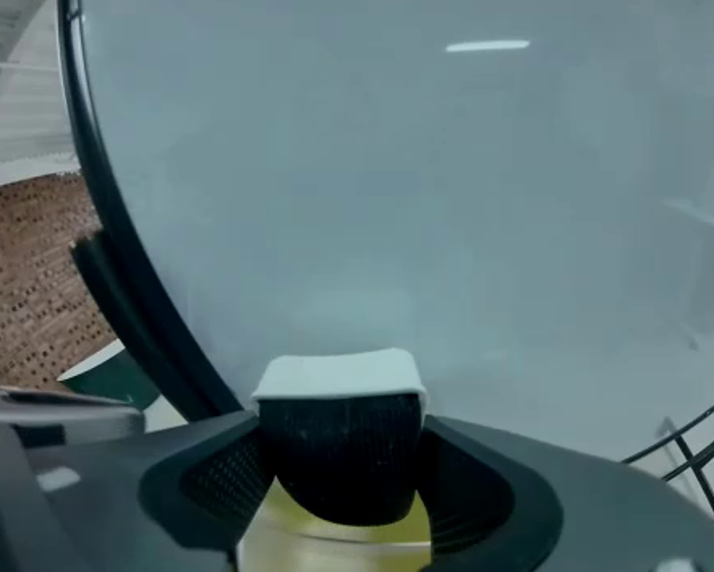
Q: Could you estimate how far the spot at 199,201 is from the camera in metres? Tell me briefly.
A: Around 0.071 m.
Q: Figure out whether the spot at 316,331 or the spot at 416,404 is nearer the camera. Answer in a sentence.
A: That would be the spot at 416,404.
Q: Given 0.2 m, is the spot at 412,350 nearer the camera than that?
A: yes
Q: So how far away from us is the spot at 255,235 in this picture in metres? Answer in a sentence.
A: I'd estimate 0.076 m.
Q: Distance from camera to the spot at 339,323: does it exceed 0.055 m?
A: yes
Q: From the camera's point of view, is the spot at 123,326 more than 0.2 m away?
A: no
